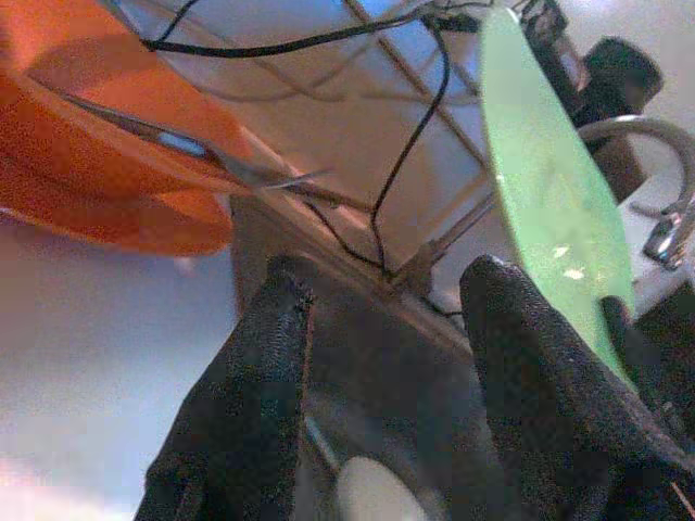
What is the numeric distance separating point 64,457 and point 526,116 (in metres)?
0.233

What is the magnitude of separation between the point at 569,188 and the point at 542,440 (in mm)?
220

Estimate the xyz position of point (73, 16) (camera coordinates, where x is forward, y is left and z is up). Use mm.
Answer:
(259, 164, 144)

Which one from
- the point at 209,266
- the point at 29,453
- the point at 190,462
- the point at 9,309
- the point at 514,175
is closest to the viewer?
the point at 190,462

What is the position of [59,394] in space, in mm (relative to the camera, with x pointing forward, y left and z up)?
(140, 93, -44)

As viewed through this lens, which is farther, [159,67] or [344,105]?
[344,105]

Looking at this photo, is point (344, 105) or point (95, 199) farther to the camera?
point (344, 105)

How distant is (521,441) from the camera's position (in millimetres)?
69

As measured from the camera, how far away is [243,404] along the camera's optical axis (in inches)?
2.46

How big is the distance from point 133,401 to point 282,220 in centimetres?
30.5

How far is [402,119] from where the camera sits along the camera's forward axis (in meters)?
0.483

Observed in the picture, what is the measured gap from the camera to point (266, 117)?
45.2cm

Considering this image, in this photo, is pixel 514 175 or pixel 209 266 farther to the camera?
pixel 209 266

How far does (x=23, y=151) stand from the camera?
0.189m

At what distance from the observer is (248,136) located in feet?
1.494

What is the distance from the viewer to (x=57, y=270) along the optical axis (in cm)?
17.6

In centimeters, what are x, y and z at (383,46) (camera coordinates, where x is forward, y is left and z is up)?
(42.8, -3.3, 20.9)

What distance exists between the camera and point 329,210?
1.725 feet

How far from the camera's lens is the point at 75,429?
136 millimetres

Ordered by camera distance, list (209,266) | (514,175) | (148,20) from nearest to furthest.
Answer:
(514,175) < (209,266) < (148,20)

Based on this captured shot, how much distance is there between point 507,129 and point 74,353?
19.7 cm

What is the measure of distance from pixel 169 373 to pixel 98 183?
0.334ft

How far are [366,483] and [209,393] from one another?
0.441 metres
